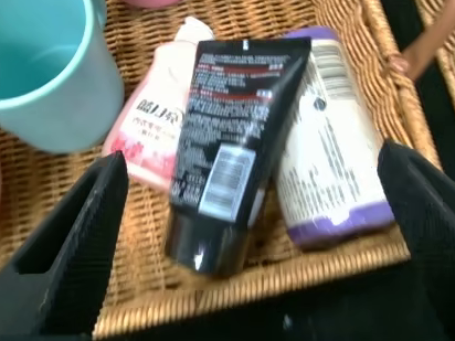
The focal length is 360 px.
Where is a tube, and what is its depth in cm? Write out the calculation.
Location: (249, 71)
Edge pixels: (196, 270), (256, 40)
Span in pixels = √((256 − 196)² + (270 − 40)²) = 238 px
Actual span ≈ 11.9 cm
Depth = focal length × actual span / span in pixels = 360 × 11.9 / 238 = 18.0 cm
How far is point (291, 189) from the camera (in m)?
0.19
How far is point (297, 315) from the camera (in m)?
0.22
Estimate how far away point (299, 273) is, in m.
0.17
